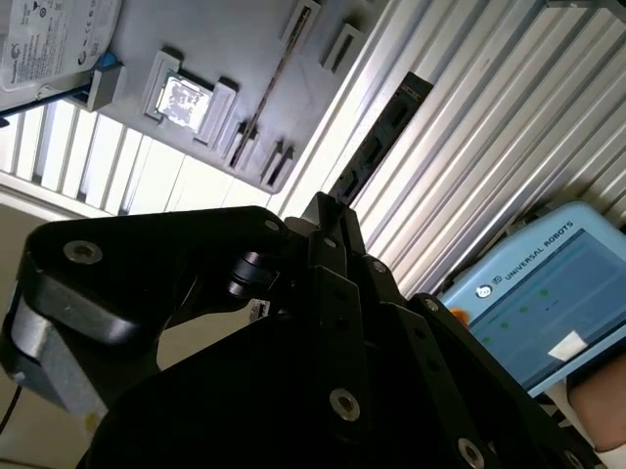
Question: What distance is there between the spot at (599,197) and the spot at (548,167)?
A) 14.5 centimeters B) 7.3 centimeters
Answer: B

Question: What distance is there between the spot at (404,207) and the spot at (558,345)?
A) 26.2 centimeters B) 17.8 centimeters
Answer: A

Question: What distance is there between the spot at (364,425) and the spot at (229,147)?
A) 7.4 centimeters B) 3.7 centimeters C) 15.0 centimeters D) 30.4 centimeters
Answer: D

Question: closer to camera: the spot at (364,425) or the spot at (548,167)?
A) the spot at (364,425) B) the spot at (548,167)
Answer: A

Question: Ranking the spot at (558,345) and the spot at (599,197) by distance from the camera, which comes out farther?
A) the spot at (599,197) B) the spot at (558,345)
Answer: B

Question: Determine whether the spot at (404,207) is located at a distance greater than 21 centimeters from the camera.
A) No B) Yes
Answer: B

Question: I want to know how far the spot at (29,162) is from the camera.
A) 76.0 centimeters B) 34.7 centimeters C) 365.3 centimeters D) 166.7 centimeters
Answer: B

